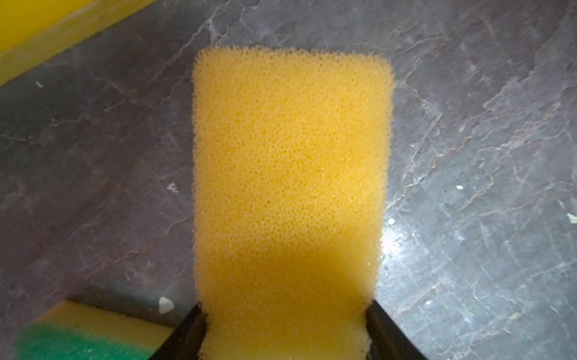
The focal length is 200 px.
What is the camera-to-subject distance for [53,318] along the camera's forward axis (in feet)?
0.320

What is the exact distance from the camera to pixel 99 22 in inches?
3.68

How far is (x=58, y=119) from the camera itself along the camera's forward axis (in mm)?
101

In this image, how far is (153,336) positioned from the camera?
0.325 feet

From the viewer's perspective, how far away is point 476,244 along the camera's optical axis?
0.347 feet

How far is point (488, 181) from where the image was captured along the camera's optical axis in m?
0.103

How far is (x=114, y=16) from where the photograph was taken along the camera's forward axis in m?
0.094

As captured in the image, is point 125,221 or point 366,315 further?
point 125,221

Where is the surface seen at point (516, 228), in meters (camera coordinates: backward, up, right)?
(-0.105, -0.024, 0.120)

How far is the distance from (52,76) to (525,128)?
9.25 inches

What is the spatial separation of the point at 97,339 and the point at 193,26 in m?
0.144

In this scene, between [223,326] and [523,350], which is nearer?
[223,326]

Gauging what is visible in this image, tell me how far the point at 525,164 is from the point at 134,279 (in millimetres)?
209

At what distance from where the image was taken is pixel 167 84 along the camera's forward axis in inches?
3.92

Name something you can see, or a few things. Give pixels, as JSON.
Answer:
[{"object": "yellow sponge", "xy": [290, 162]}]

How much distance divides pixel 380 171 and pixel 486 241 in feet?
0.218

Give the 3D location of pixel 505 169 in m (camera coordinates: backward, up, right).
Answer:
(-0.103, 0.004, 0.111)
